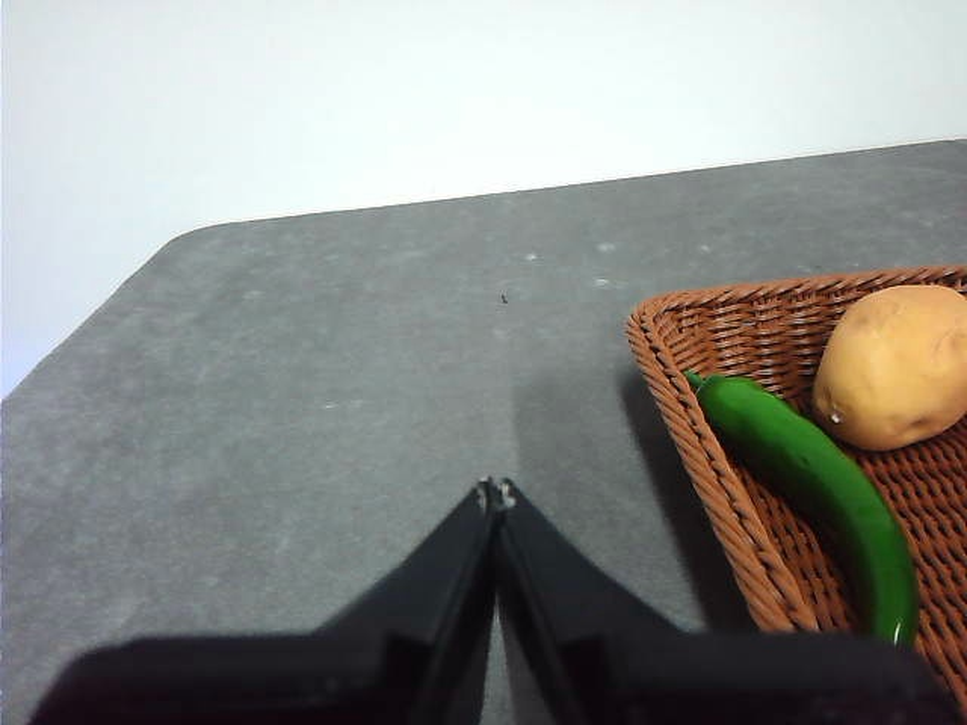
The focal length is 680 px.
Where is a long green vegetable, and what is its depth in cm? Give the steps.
Pixel: (824, 490)
Edges: (734, 376), (916, 627)
Span in pixels = sqrt((916 - 734)^2 + (627 - 376)^2) = 310 px
Physical span ≈ 12.6 cm
Distance = focal length * physical span / span in pixels = 680 * 12.6 / 310 = 27.6 cm
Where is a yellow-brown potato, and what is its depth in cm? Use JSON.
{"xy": [899, 367], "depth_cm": 27.9}
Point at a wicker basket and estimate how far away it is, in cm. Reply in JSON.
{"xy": [680, 438], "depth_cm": 26.5}
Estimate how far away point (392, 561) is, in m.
0.30
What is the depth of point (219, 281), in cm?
61.6
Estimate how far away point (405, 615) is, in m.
0.08
